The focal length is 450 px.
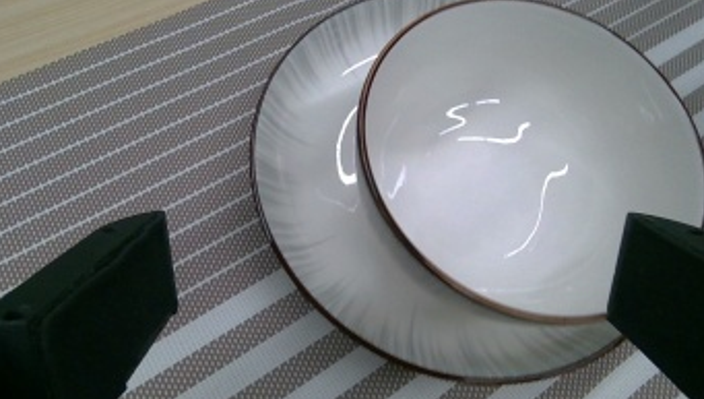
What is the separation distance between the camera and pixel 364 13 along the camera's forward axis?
21.7 centimetres

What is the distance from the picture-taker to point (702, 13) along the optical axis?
27.9 cm

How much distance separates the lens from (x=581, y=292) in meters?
0.18

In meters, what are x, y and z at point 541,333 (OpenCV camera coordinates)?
(0.074, 0.052, 0.174)

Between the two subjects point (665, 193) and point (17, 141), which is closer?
point (665, 193)

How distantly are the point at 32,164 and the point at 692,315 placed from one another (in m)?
0.24

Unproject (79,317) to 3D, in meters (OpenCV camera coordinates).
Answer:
(-0.038, 0.017, 0.062)

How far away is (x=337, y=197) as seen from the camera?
0.656ft

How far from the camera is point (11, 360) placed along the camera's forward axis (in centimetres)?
5.6

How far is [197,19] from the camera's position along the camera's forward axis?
24.3 centimetres

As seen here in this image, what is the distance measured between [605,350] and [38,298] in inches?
6.85

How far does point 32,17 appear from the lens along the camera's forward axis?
9.26 inches

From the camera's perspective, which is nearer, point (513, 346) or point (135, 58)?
point (513, 346)

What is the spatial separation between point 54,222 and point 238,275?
0.275ft

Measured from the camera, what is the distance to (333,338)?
18.5 centimetres

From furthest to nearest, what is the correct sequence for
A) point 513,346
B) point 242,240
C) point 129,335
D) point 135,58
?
point 135,58 > point 242,240 > point 513,346 > point 129,335

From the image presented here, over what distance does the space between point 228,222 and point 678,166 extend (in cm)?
19.2

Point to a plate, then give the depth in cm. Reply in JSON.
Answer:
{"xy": [312, 193], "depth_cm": 19.7}
